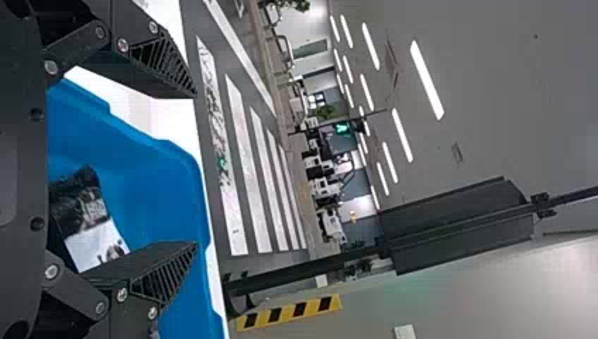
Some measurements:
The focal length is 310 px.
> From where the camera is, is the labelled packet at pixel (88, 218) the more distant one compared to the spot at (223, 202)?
no
